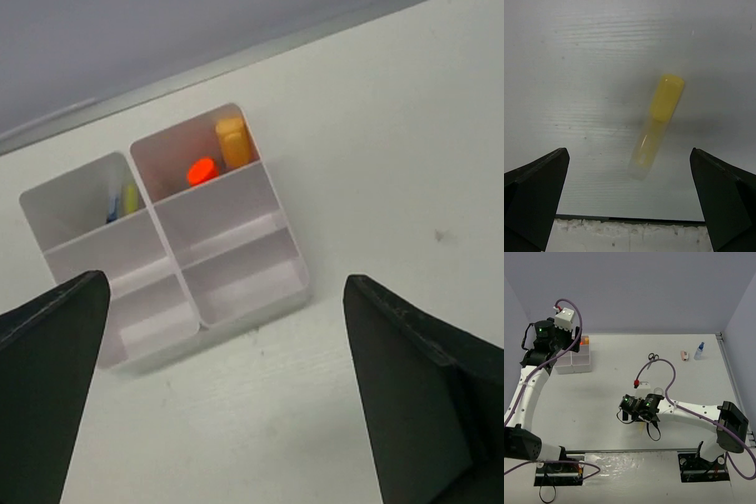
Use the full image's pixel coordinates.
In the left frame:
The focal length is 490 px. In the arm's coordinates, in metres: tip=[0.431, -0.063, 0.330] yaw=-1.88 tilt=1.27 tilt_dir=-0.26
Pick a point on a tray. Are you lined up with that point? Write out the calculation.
Tray: at (286, 280)
Spot straight below the gripper: (292, 376)
Offset right in the image ≈ -0.002 m
Offset up in the image ≈ 0.085 m
Image right, in the arm's axes = (cos(yaw), sin(yaw)) = (cos(-1.88), sin(-1.88)) = (-0.304, -0.953)
Image up, in the arm's axes = (-sin(yaw), cos(yaw)) = (0.953, -0.304)
Move = offset right * image right + offset up * image up = -0.002 * (-0.304, -0.953) + 0.085 * (0.953, -0.304) = (0.082, -0.024) m
Target = tip + move = (0.431, -0.063) + (0.082, -0.024) = (0.513, -0.087) m
Distance to move = sqrt(0.082^2 + (-0.024)^2) = 0.085 m
Lined up (within 0.02 m)? 0.085 >= 0.02, so no
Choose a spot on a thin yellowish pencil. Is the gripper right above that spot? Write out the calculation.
Thin yellowish pencil: at (131, 197)
Spot straight below the gripper: (292, 376)
Offset right in the image ≈ -0.123 m
Offset up in the image ≈ 0.136 m
Image right, in the arm's axes = (cos(yaw), sin(yaw)) = (cos(-1.88), sin(-1.88)) = (-0.304, -0.953)
Image up, in the arm's axes = (-sin(yaw), cos(yaw)) = (0.953, -0.304)
Move = offset right * image right + offset up * image up = -0.123 * (-0.304, -0.953) + 0.136 * (0.953, -0.304) = (0.167, 0.076) m
Target = tip + move = (0.431, -0.063) + (0.167, 0.076) = (0.598, 0.013) m
Distance to move = sqrt(0.167^2 + 0.076^2) = 0.183 m
Lined up (within 0.02 m)? 0.183 >= 0.02, so no
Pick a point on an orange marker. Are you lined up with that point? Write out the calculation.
Orange marker: at (203, 170)
Spot straight below the gripper: (292, 376)
Offset right in the image ≈ -0.065 m
Offset up in the image ≈ 0.161 m
Image right, in the arm's axes = (cos(yaw), sin(yaw)) = (cos(-1.88), sin(-1.88)) = (-0.304, -0.953)
Image up, in the arm's axes = (-sin(yaw), cos(yaw)) = (0.953, -0.304)
Move = offset right * image right + offset up * image up = -0.065 * (-0.304, -0.953) + 0.161 * (0.953, -0.304) = (0.173, 0.013) m
Target = tip + move = (0.431, -0.063) + (0.173, 0.013) = (0.604, -0.050) m
Distance to move = sqrt(0.173^2 + 0.013^2) = 0.173 m
Lined up (within 0.02 m)? 0.173 >= 0.02, so no
